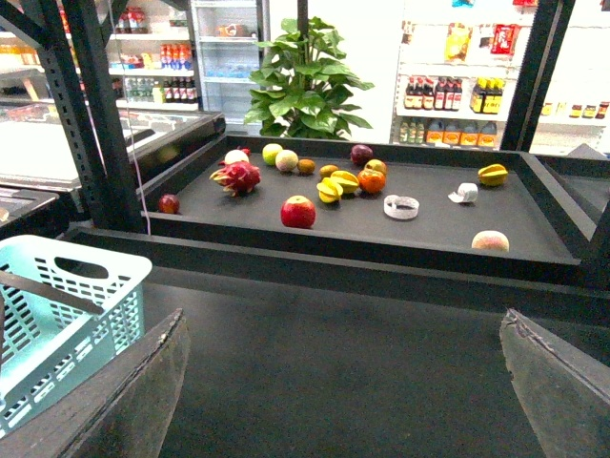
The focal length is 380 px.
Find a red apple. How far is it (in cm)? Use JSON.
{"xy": [298, 211], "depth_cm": 99.6}
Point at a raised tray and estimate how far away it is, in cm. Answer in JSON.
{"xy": [429, 235], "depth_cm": 98.6}
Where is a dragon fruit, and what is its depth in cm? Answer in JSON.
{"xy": [236, 176], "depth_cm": 117.8}
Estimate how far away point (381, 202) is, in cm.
116.2
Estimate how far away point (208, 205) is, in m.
1.154
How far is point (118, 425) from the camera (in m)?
0.070
